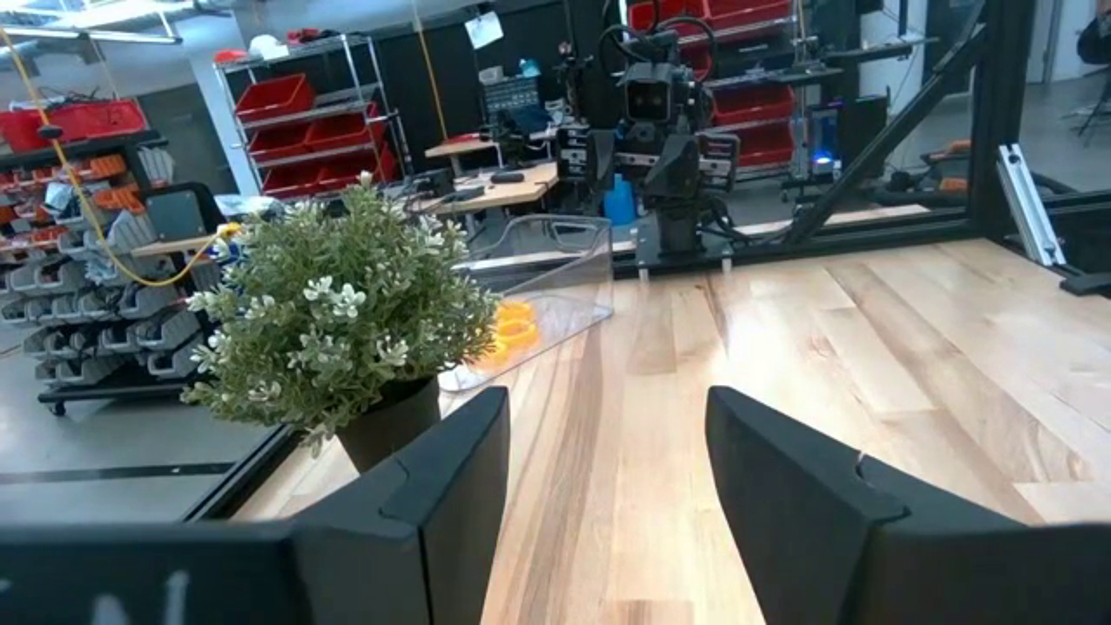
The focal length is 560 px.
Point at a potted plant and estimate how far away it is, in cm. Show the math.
Location: (344, 306)
Edge pixels: (224, 272), (444, 367)
Size in the image = sqrt((444 - 224)^2 + (367 - 272)^2) = 240 px
True size: about 14.4 cm
Depth = focal length * true size / size in the image = 560 * 14.4 / 240 = 33.6 cm
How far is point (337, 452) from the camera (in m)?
0.49
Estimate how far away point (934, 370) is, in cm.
44.5
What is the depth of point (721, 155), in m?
0.55
